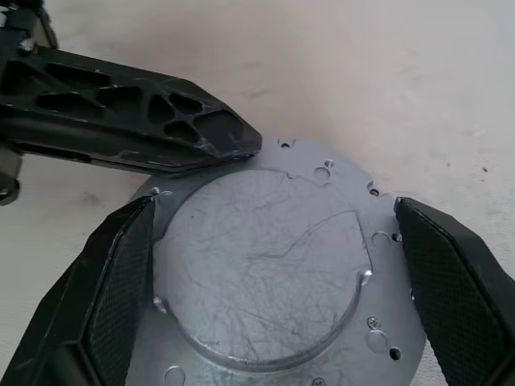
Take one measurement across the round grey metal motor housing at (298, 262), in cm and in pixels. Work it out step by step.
Real size ≈ 6.3 cm
Edges: (153, 262), (404, 262)
Size in pixels = 404 - 153 = 251 px
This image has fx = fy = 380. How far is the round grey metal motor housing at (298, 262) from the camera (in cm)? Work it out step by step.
Depth = focal length · real size / size in pixels = 380 · 6.3 / 251 = 9.5 cm
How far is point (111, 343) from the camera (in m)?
0.067
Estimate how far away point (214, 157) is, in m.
0.106
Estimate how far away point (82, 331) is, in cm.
6.0
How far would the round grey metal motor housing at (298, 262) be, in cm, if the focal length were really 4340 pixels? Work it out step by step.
Depth = focal length · real size / size in pixels = 4340 · 6.3 / 251 = 108.9 cm
